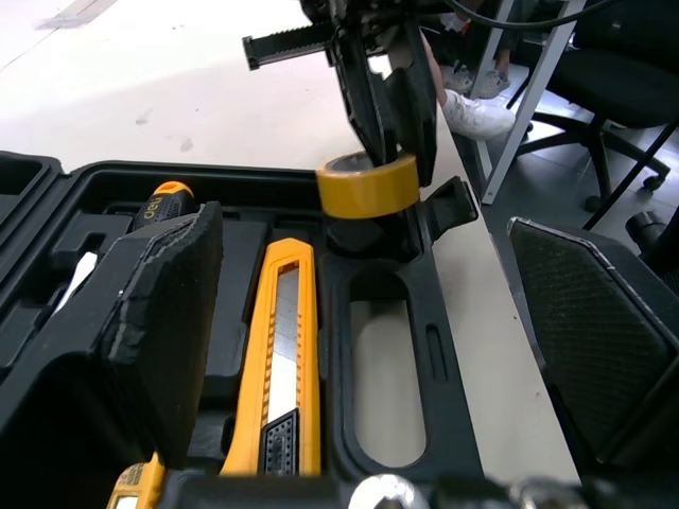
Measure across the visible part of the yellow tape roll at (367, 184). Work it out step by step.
Actual size ≈ 4.2 cm
Endpoints: (319, 191), (417, 178)
Apparent size = √((417 - 319)² + (191 - 178)²) = 99 px
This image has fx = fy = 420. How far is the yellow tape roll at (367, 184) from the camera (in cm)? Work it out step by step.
Depth = focal length · actual size / apparent size = 420 · 4.2 / 99 = 17.8 cm
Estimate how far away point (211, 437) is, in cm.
14.2
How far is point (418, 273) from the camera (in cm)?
18.5
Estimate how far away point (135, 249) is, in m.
0.067
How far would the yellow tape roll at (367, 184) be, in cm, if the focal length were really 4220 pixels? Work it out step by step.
Depth = focal length · actual size / apparent size = 4220 · 4.2 / 99 = 179.0 cm
